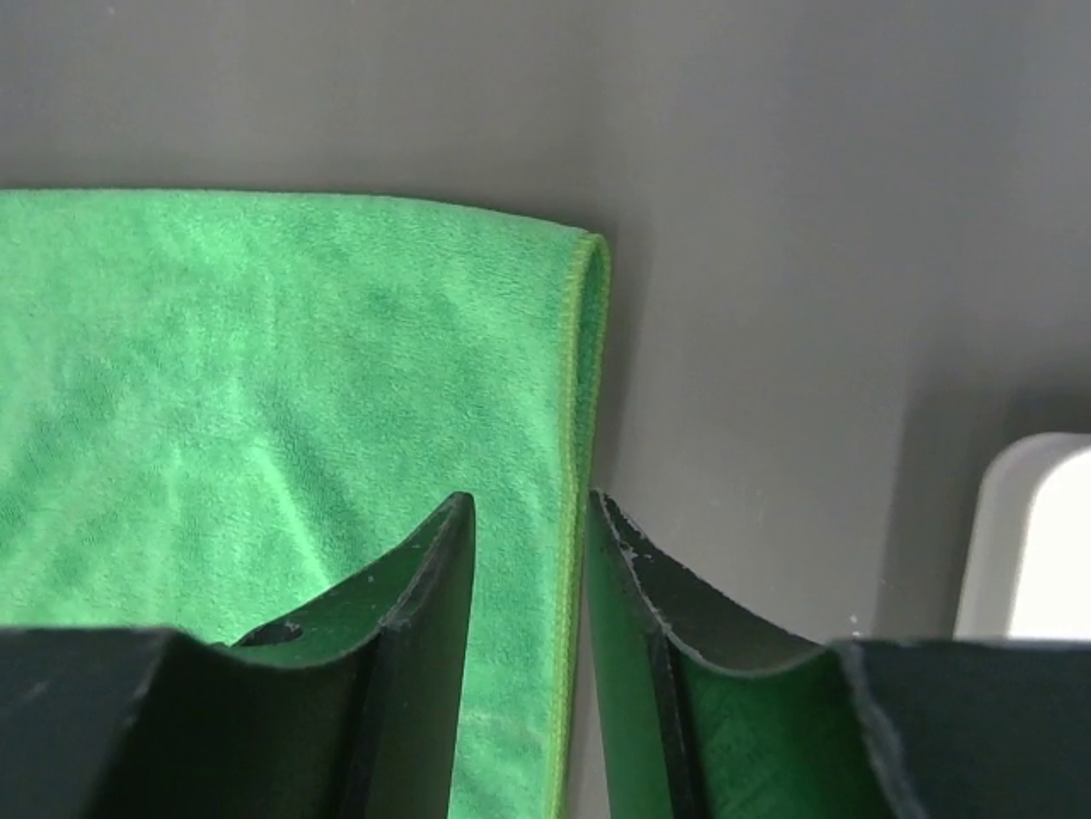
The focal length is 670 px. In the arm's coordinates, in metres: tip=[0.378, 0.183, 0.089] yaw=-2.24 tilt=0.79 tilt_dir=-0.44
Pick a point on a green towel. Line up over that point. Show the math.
Green towel: at (251, 383)
Going straight down, the gripper lands at: (578, 457)
Gap right in the image ≈ -0.117 m
Gap up in the image ≈ 0.021 m
Image right, in the arm's axes = (cos(yaw), sin(yaw)) = (cos(-2.24), sin(-2.24)) = (-0.620, -0.784)
Image up, in the arm's axes = (-sin(yaw), cos(yaw)) = (0.784, -0.620)
Move = gap right * image right + gap up * image up = -0.117 * (-0.620, -0.784) + 0.021 * (0.784, -0.620) = (0.089, 0.079) m
Target = tip + move = (0.378, 0.183) + (0.089, 0.079) = (0.467, 0.262) m
Distance to move = sqrt(0.089^2 + 0.079^2) = 0.119 m
Already lined up (within 0.02 m)? 0.119 >= 0.02, so no
